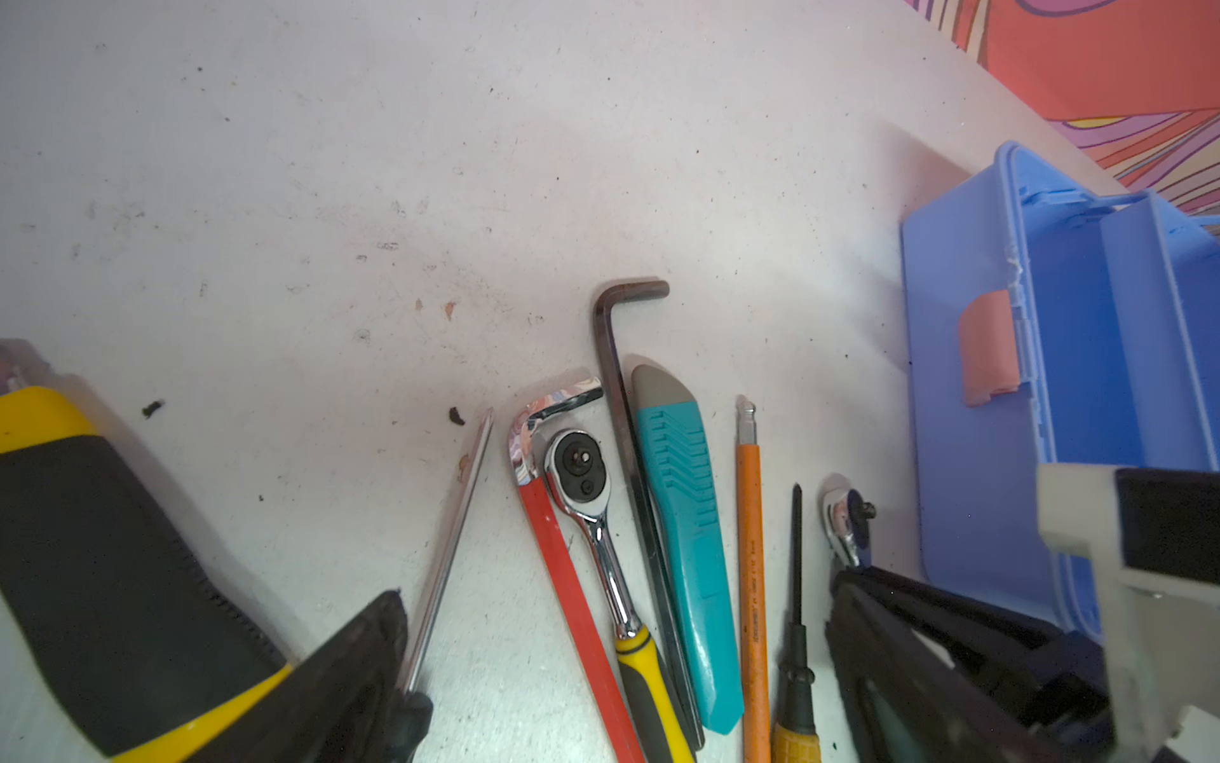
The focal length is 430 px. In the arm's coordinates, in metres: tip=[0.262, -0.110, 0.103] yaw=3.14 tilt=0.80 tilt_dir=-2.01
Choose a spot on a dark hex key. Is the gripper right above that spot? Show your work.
Dark hex key: at (618, 392)
Spot straight below the gripper: (518, 558)
Error right in the image ~ 0.042 m
Error up in the image ~ 0.068 m
Image right, in the arm's axes = (cos(yaw), sin(yaw)) = (cos(3.14), sin(3.14)) = (-1.000, 0.002)
Image up, in the arm's axes = (-sin(yaw), cos(yaw)) = (-0.002, -1.000)
Move = error right * image right + error up * image up = 0.042 * (-1.000, 0.002) + 0.068 * (-0.002, -1.000) = (-0.042, -0.068) m
New position = tip + move = (0.262, -0.110) + (-0.042, -0.068) = (0.220, -0.178) m
Distance to move = sqrt((-0.042)**2 + (-0.068)**2) = 0.080 m
Lined up (within 0.02 m)? 0.080 >= 0.02, so no
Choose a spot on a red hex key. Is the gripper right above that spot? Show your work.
Red hex key: at (560, 561)
Spot straight below the gripper: (518, 558)
Error right in the image ~ 0.016 m
Error up in the image ~ -0.001 m
Image right, in the arm's axes = (cos(yaw), sin(yaw)) = (cos(3.14), sin(3.14)) = (-1.000, 0.002)
Image up, in the arm's axes = (-sin(yaw), cos(yaw)) = (-0.002, -1.000)
Move = error right * image right + error up * image up = 0.016 * (-1.000, 0.002) + (-0.001) * (-0.002, -1.000) = (-0.016, 0.001) m
New position = tip + move = (0.262, -0.110) + (-0.016, 0.001) = (0.246, -0.109) m
Distance to move = sqrt((-0.016)**2 + 0.001**2) = 0.016 m
Lined up (within 0.02 m)? 0.016 < 0.02, so yes
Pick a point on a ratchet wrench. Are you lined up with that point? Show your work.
Ratchet wrench: at (846, 516)
Spot straight below the gripper: (518, 558)
Error right in the image ~ 0.176 m
Error up in the image ~ 0.011 m
Image right, in the arm's axes = (cos(yaw), sin(yaw)) = (cos(3.14), sin(3.14)) = (-1.000, 0.002)
Image up, in the arm's axes = (-sin(yaw), cos(yaw)) = (-0.002, -1.000)
Move = error right * image right + error up * image up = 0.176 * (-1.000, 0.002) + 0.011 * (-0.002, -1.000) = (-0.176, -0.011) m
New position = tip + move = (0.262, -0.110) + (-0.176, -0.011) = (0.086, -0.121) m
Distance to move = sqrt((-0.176)**2 + (-0.011)**2) = 0.176 m
Lined up (within 0.02 m)? 0.176 >= 0.02, so no
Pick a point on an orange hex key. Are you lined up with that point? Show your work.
Orange hex key: at (748, 561)
Spot straight below the gripper: (518, 558)
Error right in the image ~ 0.112 m
Error up in the image ~ -0.007 m
Image right, in the arm's axes = (cos(yaw), sin(yaw)) = (cos(3.14), sin(3.14)) = (-1.000, 0.002)
Image up, in the arm's axes = (-sin(yaw), cos(yaw)) = (-0.002, -1.000)
Move = error right * image right + error up * image up = 0.112 * (-1.000, 0.002) + (-0.007) * (-0.002, -1.000) = (-0.112, 0.007) m
New position = tip + move = (0.262, -0.110) + (-0.112, 0.007) = (0.150, -0.103) m
Distance to move = sqrt((-0.112)**2 + 0.007**2) = 0.112 m
Lined up (within 0.02 m)? 0.112 >= 0.02, so no
